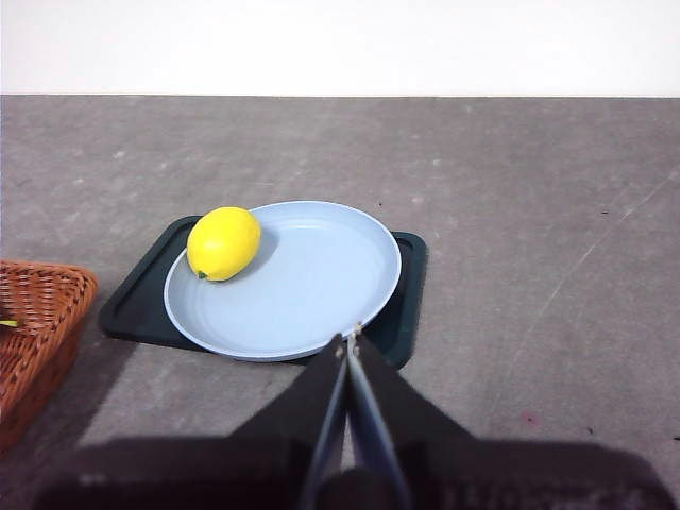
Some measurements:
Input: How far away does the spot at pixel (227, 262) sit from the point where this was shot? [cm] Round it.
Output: 41
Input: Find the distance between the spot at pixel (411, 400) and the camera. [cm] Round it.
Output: 9
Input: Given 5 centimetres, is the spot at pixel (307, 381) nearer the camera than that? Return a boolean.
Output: False
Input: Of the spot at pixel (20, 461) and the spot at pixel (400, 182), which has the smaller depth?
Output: spot at pixel (20, 461)
